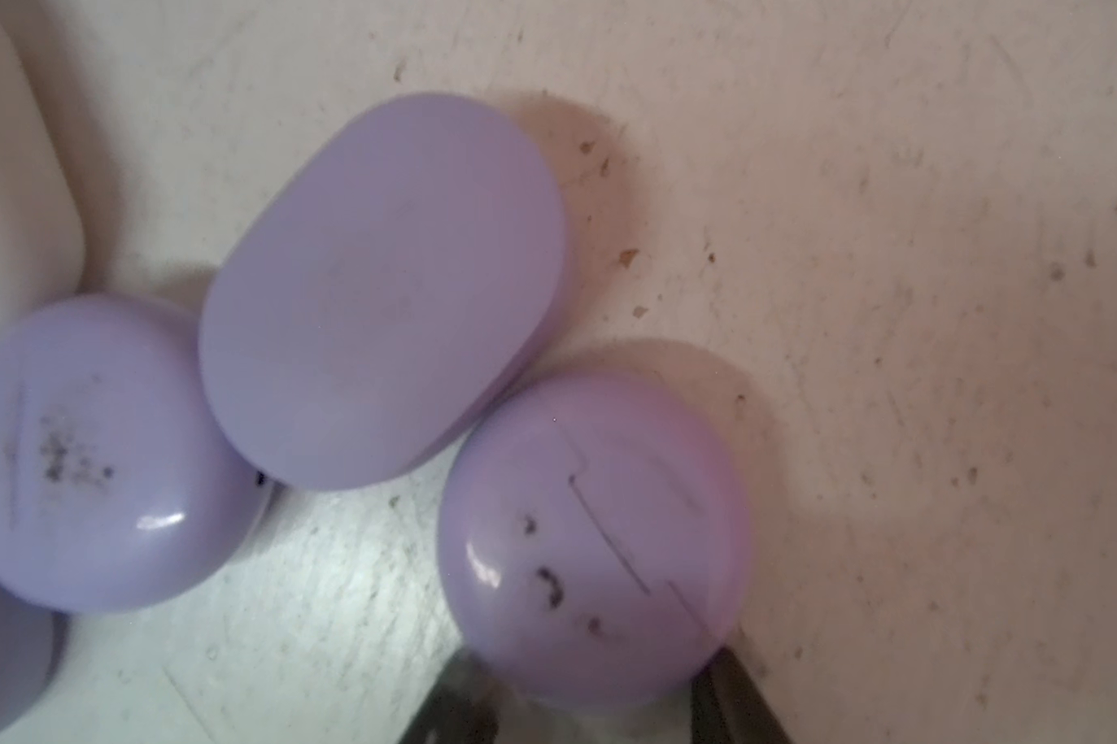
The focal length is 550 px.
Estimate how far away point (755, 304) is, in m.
0.098
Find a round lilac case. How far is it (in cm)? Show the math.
Position in the image: (389, 291)
Edges: (277, 197), (495, 394)
Size in pixels = √((495 - 277)² + (394 - 197)²) = 294 px
Actual size ≈ 4.4 cm
Distance = focal length × actual size / size in pixels = 550 × 4.4 / 294 = 8.2 cm
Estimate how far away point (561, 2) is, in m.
0.099
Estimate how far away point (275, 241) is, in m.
0.082
